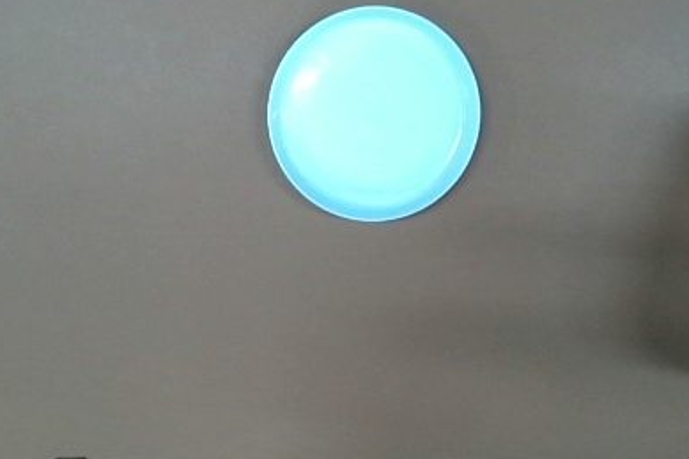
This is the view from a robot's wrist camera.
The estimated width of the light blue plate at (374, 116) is 18.6 cm.
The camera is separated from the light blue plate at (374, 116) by 60.7 cm.
